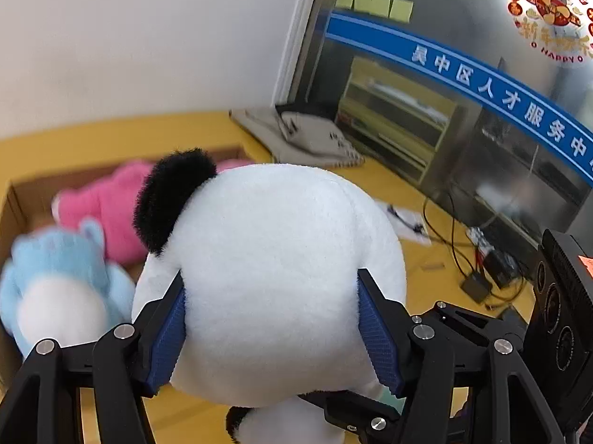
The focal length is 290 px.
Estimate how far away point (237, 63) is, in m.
0.935
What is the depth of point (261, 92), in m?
1.070
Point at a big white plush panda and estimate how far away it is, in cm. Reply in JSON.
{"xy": [267, 246], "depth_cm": 10.2}
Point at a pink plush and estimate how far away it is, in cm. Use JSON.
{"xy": [107, 199], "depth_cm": 35.6}
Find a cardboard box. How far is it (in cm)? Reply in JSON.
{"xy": [26, 209], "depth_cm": 36.2}
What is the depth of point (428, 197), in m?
0.846
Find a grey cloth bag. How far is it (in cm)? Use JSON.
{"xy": [301, 139], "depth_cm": 77.8}
